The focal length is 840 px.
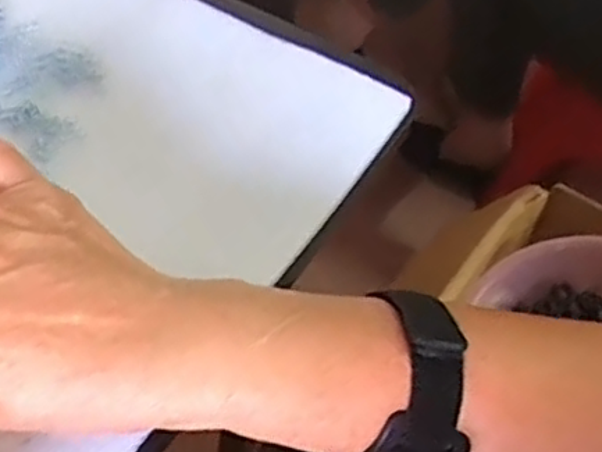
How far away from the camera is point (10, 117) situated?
41.9 centimetres

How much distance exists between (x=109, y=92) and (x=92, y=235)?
152mm

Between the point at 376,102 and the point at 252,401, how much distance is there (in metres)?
0.202

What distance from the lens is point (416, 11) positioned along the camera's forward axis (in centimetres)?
133.1

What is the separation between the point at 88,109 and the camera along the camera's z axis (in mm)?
432

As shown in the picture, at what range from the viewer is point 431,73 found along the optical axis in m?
1.387

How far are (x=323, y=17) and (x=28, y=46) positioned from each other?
0.915 meters

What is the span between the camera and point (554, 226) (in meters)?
0.725

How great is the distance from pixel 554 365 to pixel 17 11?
35.4 centimetres

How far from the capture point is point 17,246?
0.926 ft

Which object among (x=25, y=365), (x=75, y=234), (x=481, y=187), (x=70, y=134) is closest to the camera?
(x=25, y=365)

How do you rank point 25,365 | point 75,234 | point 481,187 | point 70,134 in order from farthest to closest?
point 481,187 > point 70,134 > point 75,234 > point 25,365

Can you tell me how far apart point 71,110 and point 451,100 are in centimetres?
103.9

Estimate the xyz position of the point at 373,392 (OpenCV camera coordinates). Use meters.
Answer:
(0.025, 0.060, 0.308)

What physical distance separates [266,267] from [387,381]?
0.360 feet

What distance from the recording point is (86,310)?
0.934ft

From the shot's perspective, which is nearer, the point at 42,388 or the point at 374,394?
the point at 42,388

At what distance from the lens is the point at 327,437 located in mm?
313

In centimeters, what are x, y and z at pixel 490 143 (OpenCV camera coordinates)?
(29.7, -13.1, 138.4)

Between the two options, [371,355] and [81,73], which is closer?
[371,355]

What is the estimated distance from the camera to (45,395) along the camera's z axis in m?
0.278

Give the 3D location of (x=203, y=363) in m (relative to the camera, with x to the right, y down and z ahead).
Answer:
(-0.034, 0.048, 0.291)

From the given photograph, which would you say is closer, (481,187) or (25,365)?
(25,365)
